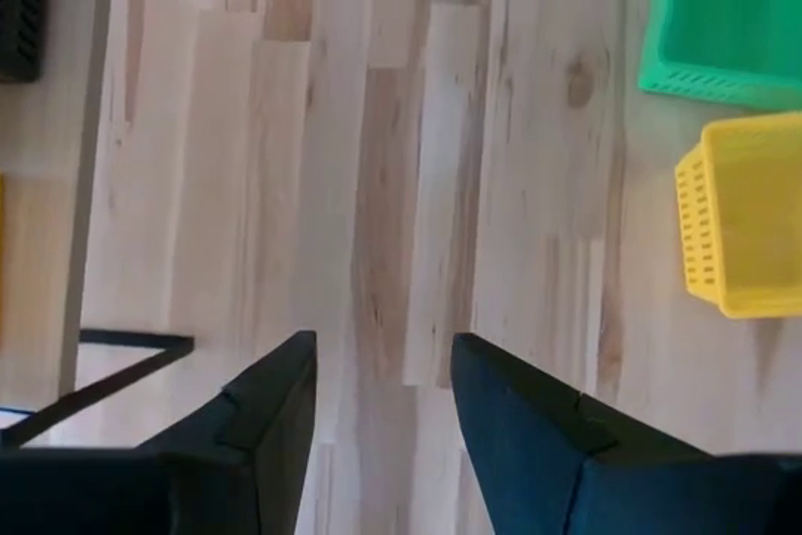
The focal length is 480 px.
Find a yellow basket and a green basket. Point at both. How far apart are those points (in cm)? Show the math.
Yellow basket: pixel (750, 170), depth ~ 32.4 cm
Green basket: pixel (729, 49), depth ~ 33.1 cm
Difference in the image plane ~ 8.6 cm
Depth difference = 33.1 - 32.4 = 0.7 cm
Straight-line distance = sqrt(difference in the image plane**2 + depth difference**2) = sqrt(8.6**2 + 0.7**2) = 8.6 cm
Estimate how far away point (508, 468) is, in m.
0.078
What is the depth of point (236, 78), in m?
0.368
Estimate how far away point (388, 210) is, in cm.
35.3
